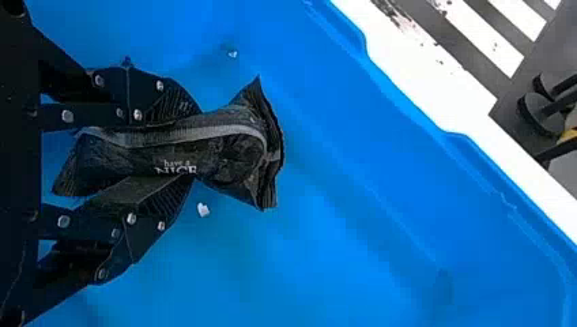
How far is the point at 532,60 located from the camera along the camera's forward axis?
1.868m

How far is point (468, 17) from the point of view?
183.1cm

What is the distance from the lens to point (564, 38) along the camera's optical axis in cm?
211.7

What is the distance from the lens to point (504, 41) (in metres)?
1.845

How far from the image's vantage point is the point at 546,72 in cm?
185.9

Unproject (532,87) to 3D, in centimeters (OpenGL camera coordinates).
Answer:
(146.5, 44.8, -175.2)

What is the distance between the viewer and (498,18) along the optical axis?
1.943 meters

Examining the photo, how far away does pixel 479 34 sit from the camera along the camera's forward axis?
1785 millimetres

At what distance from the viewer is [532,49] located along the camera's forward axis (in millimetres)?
1921

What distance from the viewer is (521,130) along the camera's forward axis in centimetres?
154.8
